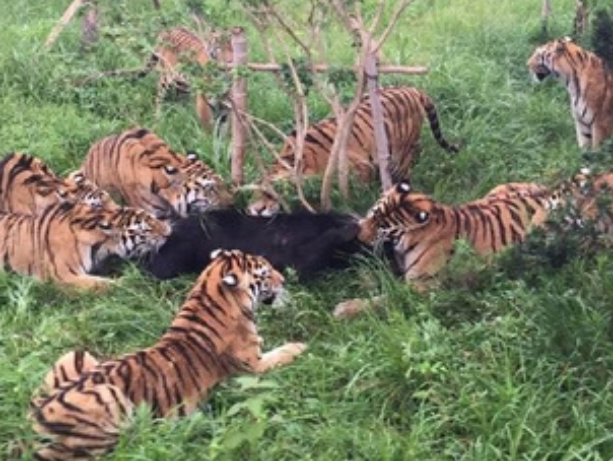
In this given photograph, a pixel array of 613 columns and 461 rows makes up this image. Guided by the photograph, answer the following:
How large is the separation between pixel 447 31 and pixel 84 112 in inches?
132

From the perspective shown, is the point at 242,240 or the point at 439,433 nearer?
the point at 439,433

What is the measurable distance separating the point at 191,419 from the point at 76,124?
3.48m

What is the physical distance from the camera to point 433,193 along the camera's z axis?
18.8ft

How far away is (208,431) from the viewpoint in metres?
3.61

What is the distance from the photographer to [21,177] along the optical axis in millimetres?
5539

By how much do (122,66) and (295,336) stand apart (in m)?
3.50

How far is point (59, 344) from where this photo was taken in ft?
14.1

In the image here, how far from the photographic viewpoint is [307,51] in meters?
5.22

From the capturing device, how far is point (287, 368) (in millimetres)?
4046

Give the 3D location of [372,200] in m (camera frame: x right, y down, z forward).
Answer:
(0.37, -0.17, 5.63)

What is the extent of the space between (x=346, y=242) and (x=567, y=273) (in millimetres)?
1098

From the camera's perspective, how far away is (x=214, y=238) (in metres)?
5.05

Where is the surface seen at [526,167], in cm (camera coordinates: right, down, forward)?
(129, -37, 588)

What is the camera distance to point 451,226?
4672mm

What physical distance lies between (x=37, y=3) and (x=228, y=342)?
268 inches

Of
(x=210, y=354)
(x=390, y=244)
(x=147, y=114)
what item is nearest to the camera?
(x=210, y=354)

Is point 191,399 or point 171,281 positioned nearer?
point 191,399

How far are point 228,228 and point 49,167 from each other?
1504mm

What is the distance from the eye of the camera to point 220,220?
17.0ft

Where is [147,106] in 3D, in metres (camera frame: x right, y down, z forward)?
(-1.06, -0.84, 6.98)

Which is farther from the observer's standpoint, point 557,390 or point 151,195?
point 151,195

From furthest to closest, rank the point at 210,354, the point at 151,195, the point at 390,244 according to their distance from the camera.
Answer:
the point at 151,195, the point at 390,244, the point at 210,354
